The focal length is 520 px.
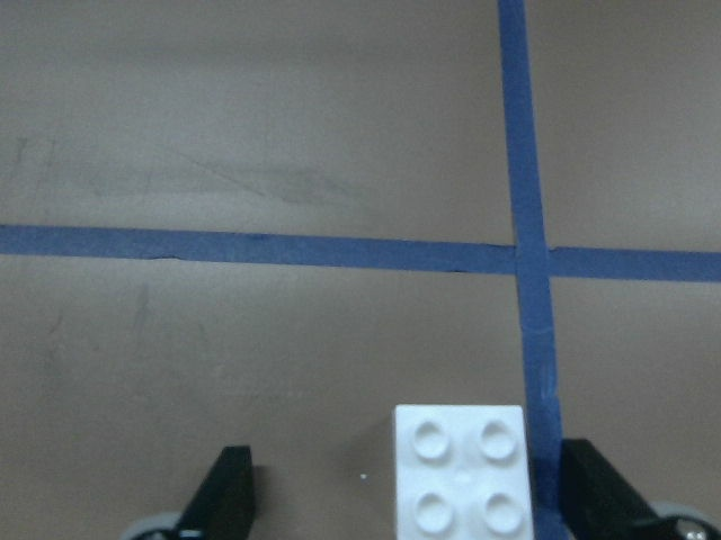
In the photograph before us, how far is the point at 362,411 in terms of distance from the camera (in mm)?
151

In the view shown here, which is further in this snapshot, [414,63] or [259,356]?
[414,63]

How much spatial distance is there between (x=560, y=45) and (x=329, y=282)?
0.12 meters

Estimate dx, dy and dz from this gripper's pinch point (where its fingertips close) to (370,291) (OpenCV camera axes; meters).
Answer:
(-0.010, -0.051, 0.002)

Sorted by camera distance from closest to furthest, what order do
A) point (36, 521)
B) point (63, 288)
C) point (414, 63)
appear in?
point (36, 521) → point (63, 288) → point (414, 63)

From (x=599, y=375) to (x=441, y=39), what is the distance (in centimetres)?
13.0

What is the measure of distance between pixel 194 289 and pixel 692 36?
0.20m

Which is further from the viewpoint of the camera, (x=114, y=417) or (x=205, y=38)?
(x=205, y=38)

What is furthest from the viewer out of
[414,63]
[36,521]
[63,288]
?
[414,63]

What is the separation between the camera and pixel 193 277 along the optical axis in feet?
0.54

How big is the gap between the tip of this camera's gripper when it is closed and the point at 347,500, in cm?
2.4

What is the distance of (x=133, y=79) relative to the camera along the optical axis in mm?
189

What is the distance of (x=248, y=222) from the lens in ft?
0.56

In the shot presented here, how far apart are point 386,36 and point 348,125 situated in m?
0.04

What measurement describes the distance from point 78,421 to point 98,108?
0.351 feet

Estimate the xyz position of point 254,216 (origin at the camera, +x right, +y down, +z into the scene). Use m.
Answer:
(-0.035, -0.017, 0.171)

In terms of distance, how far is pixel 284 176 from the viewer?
176 mm

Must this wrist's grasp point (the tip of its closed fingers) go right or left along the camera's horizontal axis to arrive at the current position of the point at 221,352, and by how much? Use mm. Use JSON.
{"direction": "left", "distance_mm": 54}

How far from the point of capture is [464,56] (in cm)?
19.3

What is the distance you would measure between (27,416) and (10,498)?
0.86 inches

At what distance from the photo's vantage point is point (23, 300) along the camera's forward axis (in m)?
0.16

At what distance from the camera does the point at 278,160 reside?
0.18 m

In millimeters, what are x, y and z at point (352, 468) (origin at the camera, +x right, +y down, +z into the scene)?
(-3, 55, 145)

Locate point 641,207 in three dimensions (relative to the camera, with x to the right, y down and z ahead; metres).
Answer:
(0.092, -0.021, 0.173)

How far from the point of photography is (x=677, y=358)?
156mm

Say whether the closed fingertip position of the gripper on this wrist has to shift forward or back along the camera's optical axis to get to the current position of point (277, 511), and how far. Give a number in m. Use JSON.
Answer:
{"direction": "back", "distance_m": 0.018}

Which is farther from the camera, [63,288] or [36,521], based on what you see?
[63,288]
